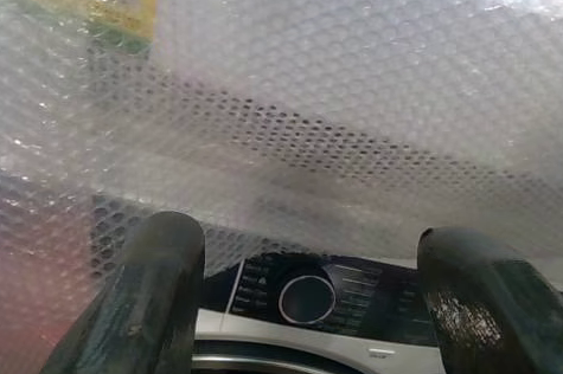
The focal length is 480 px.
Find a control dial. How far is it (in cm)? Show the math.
Location: (307, 297)
Edges: (279, 298), (334, 298)
Size in pixels = 334 − 279 = 55 px
True size ≈ 4.8 cm
Distance from the camera = focal length × true size ÷ size in pixels = 480 × 4.8 ÷ 55 = 41.9 cm
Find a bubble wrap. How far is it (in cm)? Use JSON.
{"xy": [286, 75], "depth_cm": 26.3}
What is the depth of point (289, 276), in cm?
40.1
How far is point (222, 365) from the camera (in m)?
0.443
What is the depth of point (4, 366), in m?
0.356
